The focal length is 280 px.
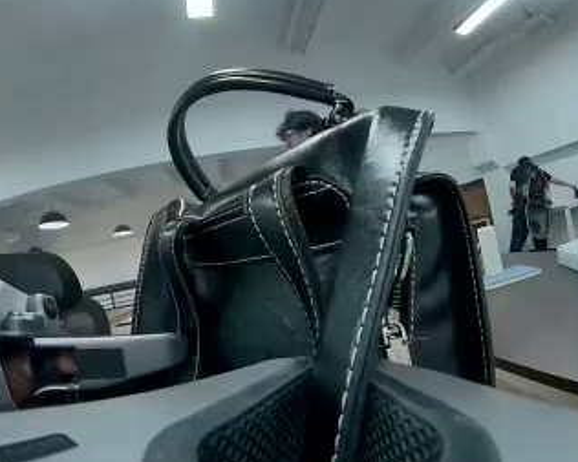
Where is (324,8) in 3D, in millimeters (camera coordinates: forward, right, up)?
(2546, 319, 2490)

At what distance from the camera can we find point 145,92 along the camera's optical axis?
2.87 m

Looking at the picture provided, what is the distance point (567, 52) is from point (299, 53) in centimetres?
348.6

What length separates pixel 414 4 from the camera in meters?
2.46

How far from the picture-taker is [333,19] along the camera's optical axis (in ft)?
8.95

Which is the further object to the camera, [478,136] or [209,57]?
[478,136]

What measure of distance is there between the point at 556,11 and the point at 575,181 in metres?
2.29

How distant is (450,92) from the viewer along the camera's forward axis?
3.60 metres

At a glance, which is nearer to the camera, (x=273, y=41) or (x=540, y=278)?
(x=540, y=278)

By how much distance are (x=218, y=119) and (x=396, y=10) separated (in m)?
2.50

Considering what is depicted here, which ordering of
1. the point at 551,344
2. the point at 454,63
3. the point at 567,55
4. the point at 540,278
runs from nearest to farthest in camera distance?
the point at 551,344 < the point at 540,278 < the point at 567,55 < the point at 454,63

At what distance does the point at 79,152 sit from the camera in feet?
9.08

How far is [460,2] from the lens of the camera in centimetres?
230.0

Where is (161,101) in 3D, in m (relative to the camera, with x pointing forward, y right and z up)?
(2.917, -1.491, 1.458)

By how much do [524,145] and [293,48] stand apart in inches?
140.13

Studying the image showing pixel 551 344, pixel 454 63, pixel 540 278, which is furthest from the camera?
pixel 454 63

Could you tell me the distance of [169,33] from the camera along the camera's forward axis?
2.68 m

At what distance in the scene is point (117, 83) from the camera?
278.0 cm

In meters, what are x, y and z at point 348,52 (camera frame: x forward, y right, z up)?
(3.246, 0.738, 2.421)

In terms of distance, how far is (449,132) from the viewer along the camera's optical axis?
3.61 meters

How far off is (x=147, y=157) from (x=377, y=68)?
3.18m

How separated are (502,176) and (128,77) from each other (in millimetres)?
5320
